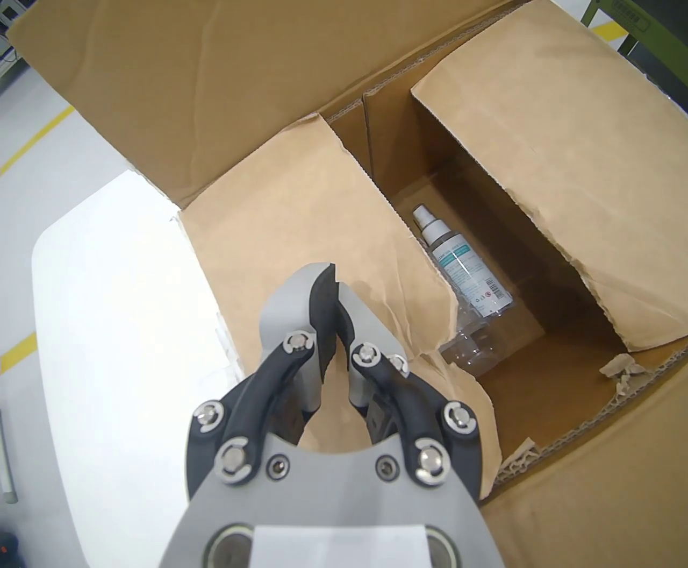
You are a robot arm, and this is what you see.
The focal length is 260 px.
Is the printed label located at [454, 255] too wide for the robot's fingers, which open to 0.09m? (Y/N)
N

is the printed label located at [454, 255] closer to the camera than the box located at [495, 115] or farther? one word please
farther

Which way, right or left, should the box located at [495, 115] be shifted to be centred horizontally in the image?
left

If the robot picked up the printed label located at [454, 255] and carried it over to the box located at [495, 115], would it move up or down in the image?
up

